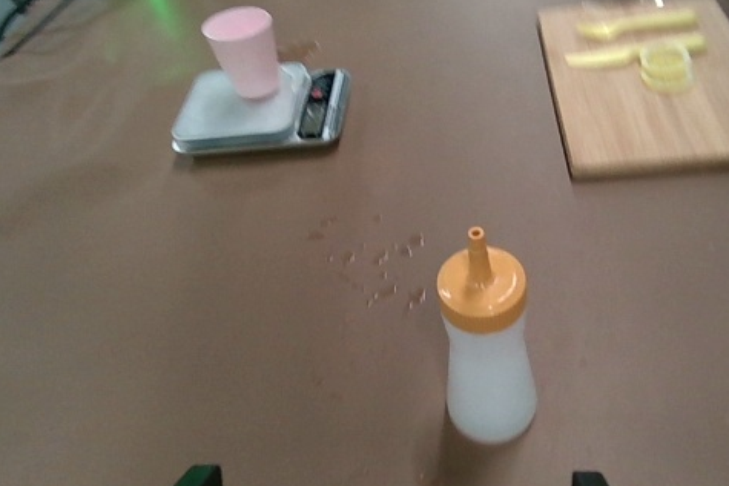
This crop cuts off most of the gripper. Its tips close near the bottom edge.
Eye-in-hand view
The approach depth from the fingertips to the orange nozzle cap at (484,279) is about 18cm.
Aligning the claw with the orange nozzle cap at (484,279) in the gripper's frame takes 4cm to the right and 3cm up.
